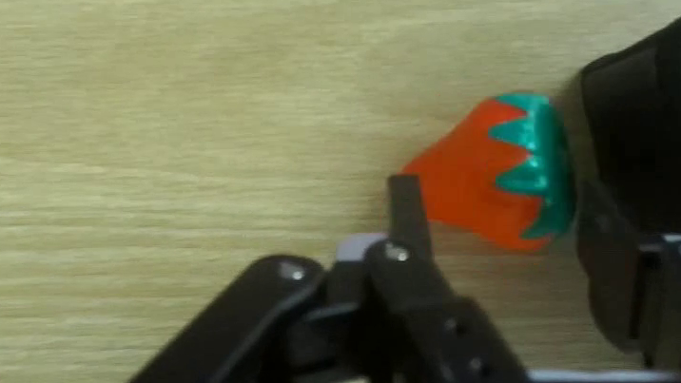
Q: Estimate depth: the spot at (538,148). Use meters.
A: 0.178m
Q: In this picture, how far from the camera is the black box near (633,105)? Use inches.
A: 6.9in
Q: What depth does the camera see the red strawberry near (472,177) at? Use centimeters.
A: 18.4cm
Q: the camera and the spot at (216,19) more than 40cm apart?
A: nope
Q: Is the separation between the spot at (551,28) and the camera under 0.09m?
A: nope
